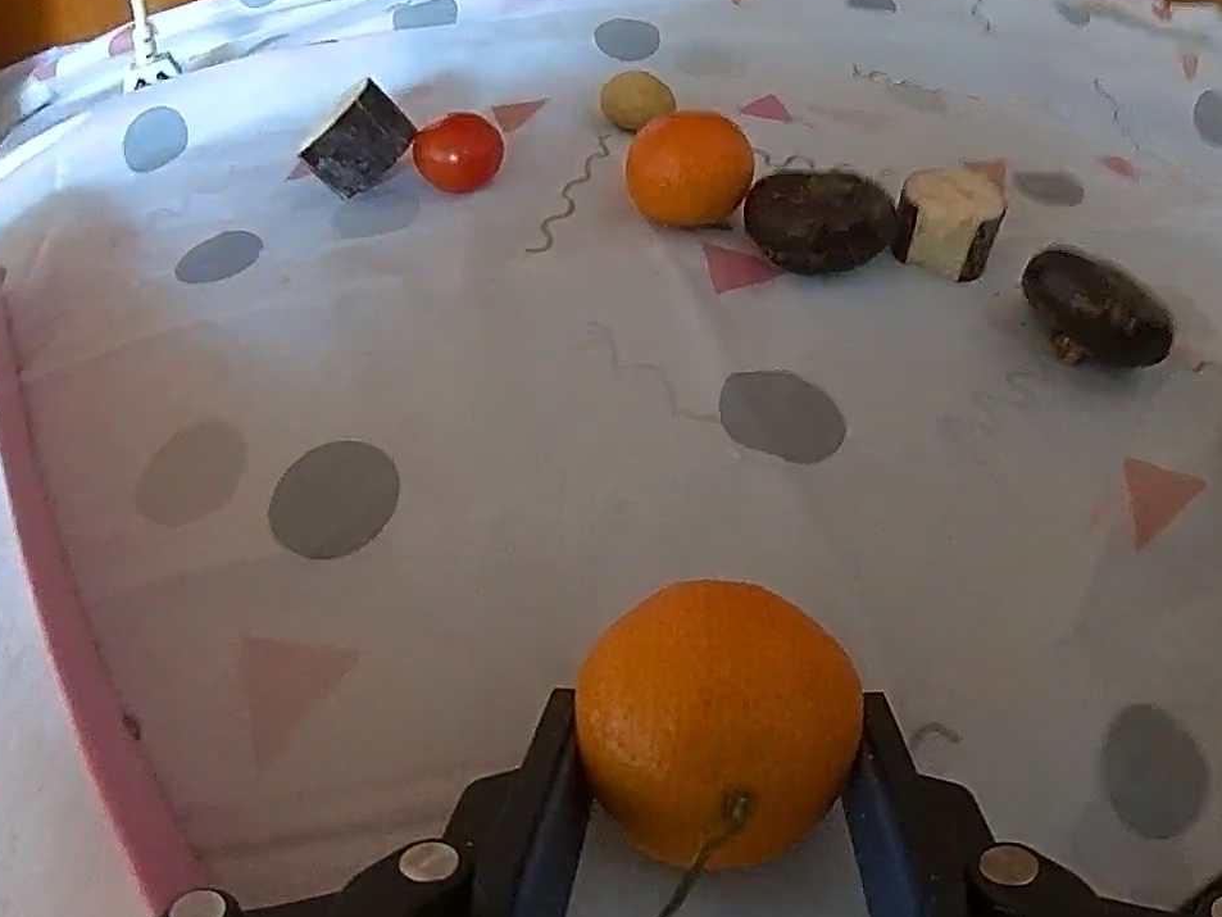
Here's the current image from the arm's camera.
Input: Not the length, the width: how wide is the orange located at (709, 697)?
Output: 1.5 inches
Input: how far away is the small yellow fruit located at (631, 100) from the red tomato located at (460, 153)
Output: ~2.9 inches
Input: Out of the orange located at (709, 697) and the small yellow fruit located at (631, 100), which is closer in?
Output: The orange is in front.
